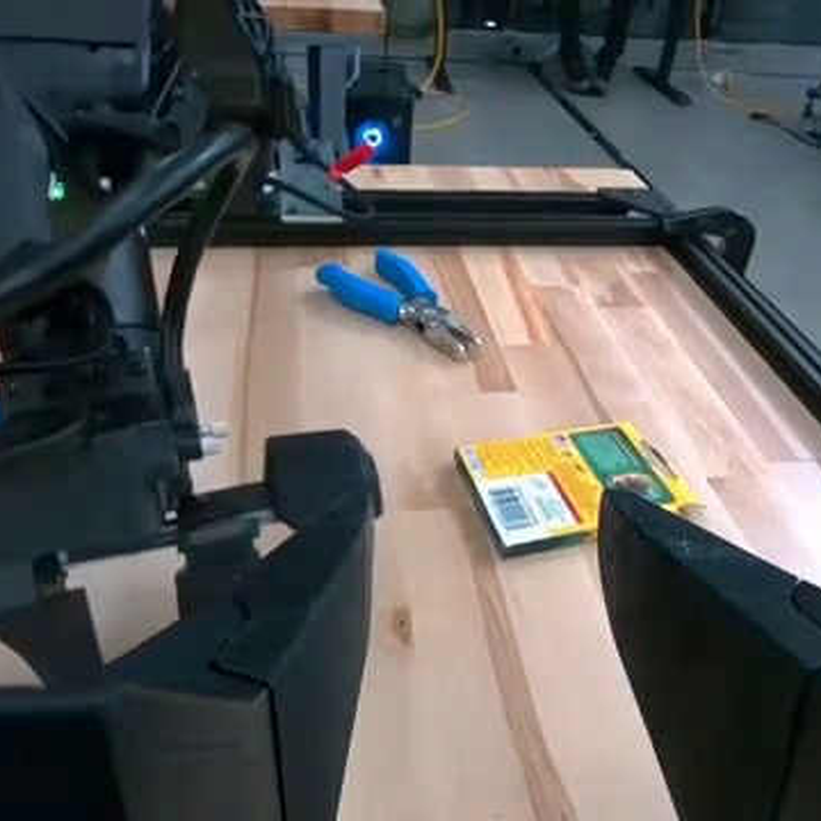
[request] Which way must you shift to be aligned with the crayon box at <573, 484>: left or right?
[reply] right
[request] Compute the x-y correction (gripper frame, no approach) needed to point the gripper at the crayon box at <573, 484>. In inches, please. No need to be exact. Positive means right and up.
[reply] [3, -5]
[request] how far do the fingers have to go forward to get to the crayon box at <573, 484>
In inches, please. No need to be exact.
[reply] 10
